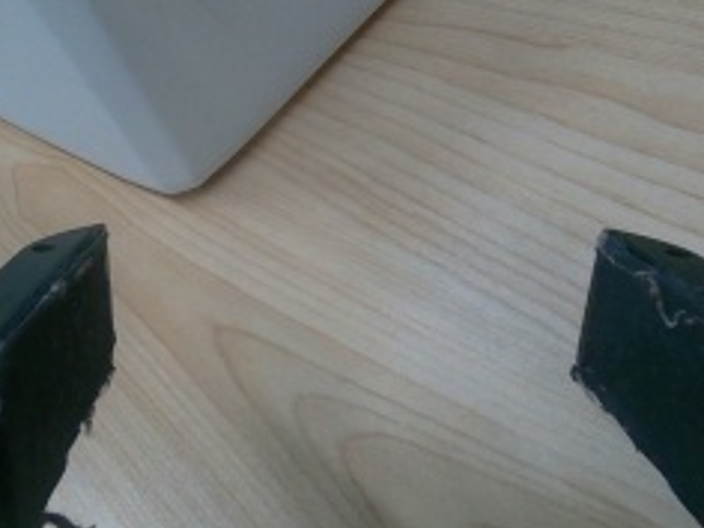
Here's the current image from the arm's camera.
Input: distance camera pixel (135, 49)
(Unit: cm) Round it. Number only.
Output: 16
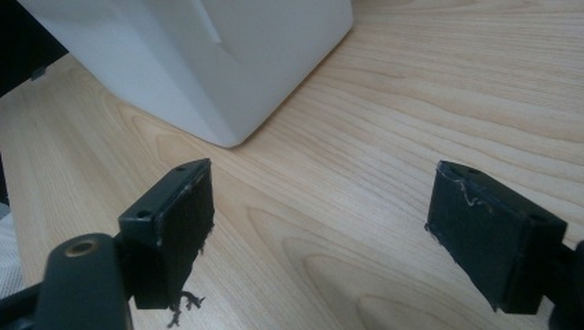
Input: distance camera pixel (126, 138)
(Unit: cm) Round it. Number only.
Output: 27
